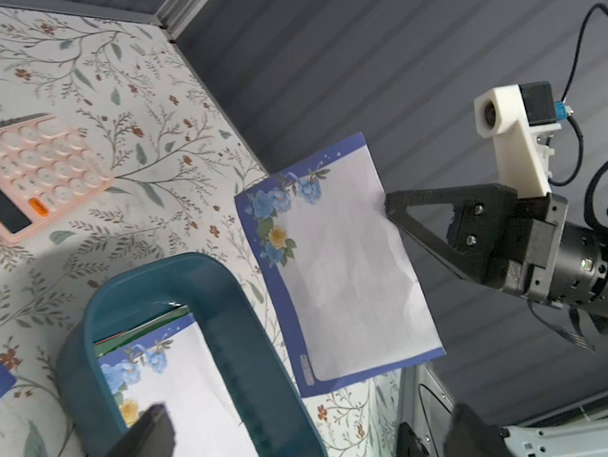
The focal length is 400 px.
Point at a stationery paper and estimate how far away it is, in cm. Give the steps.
Pixel: (357, 326)
Opposite edges: (269, 290), (402, 243)
Apparent size = √((402 - 269)² + (290 - 243)²) = 141 px
Real size ≈ 10.6 cm
Distance from the camera = focal length · real size / apparent size = 400 · 10.6 / 141 = 30.1 cm
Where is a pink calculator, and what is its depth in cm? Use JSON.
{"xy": [22, 172], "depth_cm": 33.8}
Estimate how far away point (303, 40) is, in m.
0.710
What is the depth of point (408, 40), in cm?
66.3
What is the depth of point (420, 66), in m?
0.668
